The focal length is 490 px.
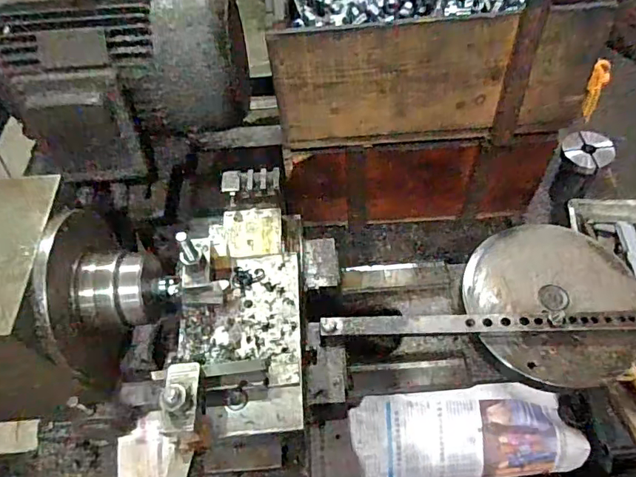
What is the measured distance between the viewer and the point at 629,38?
2.251 metres

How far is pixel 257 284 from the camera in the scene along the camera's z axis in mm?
479

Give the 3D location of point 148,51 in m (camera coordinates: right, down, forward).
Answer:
(-0.204, -0.226, 0.615)

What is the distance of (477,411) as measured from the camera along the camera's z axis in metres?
0.547

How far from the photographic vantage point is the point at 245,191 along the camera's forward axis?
23.16 inches

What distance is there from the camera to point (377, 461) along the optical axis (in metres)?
0.545

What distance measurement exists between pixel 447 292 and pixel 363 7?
334mm

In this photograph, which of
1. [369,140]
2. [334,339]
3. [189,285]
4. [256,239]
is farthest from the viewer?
[369,140]

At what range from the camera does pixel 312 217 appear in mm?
714

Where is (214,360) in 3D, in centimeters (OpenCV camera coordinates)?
(-9.2, 11.0, 43.4)

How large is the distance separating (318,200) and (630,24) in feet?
7.641

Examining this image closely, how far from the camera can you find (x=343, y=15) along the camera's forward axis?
0.543m

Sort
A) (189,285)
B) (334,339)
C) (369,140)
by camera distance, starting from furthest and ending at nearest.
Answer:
(369,140) > (334,339) > (189,285)

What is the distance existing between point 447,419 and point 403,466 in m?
0.073

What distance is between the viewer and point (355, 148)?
62.5cm

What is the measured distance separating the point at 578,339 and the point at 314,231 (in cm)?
38.5

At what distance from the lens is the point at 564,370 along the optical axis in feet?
1.516

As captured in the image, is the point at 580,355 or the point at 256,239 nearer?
the point at 580,355

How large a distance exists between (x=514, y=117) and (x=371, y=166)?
0.186 metres

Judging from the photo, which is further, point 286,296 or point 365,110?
point 365,110

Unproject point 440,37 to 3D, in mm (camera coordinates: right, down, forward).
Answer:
(127, -206, 512)

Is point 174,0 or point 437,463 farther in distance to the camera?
point 174,0

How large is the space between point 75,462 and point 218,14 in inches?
22.67
